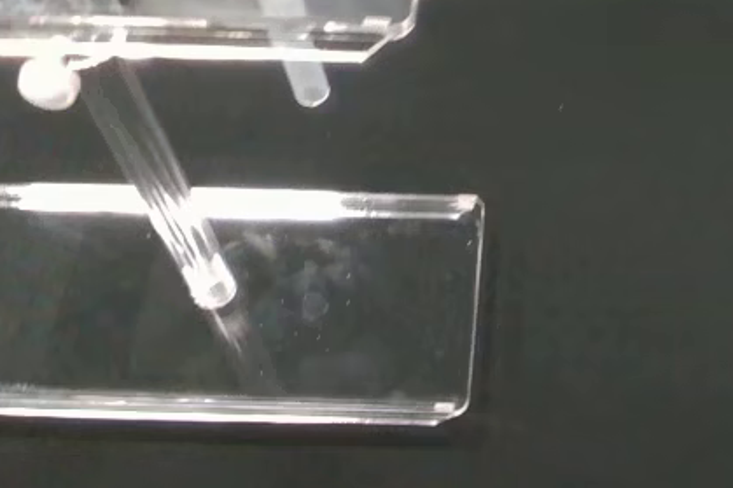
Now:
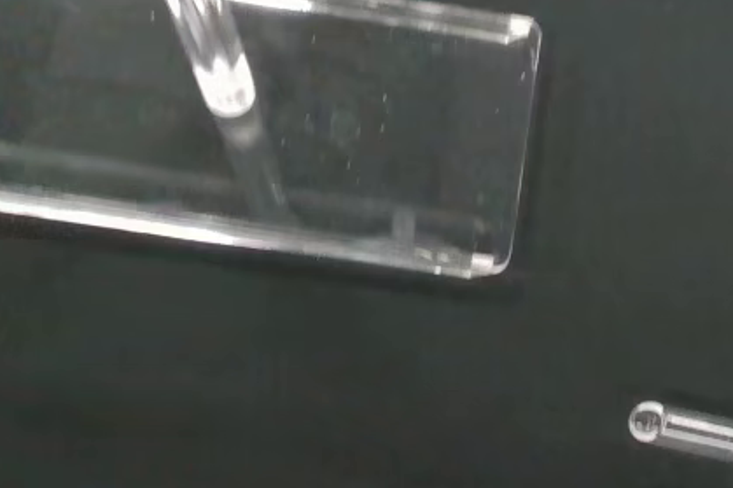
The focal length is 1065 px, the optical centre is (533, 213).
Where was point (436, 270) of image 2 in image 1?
[404, 422]
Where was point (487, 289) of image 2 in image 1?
[452, 435]
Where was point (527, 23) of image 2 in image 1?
[472, 200]
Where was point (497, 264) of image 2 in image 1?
[457, 409]
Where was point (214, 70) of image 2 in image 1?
[195, 267]
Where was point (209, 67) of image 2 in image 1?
[191, 265]
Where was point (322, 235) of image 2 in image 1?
[299, 402]
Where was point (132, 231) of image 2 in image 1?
[131, 419]
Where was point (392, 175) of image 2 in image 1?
[360, 342]
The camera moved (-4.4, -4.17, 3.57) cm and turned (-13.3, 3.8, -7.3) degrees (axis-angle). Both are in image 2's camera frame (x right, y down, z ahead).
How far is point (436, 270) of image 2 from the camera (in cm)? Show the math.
Match in image 1: (404, 422)
Lens distortion: small
Corrected for the turn = (404, 422) rotated by (13.3, -3.8, 7.3) degrees = (324, 151)
Shift in y = 151 - 270 = -119 px
Pixels from centre = 151 - 213 = -62 px
Depth = (focal length * move down - pixels from centre * move ahead) / shift = (1065 * (-4.17) - (-62) * 3.57) / (-119) = (-4441.05 - (-221.34)) / (-119) = -4219.71 / (-119) = 35.5 cm
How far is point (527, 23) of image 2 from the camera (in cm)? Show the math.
Match in image 1: (472, 200)
Lens distortion: small
Corrected for the turn = (472, 200) rotated by (13.3, -3.8, 7.3) degrees = (416, -65)
Shift in x = 416 - 527 = -111 px
Pixels from centre = 416 - 533 = -117 px
Depth = (focal length * move right - pixels from centre * move ahead) / shift = (1065 * (-4.4) - (-117) * 3.57) / (-111) = (-4686 - (-417.69)) / (-111) = -4268.31 / (-111) = 38.5 cm
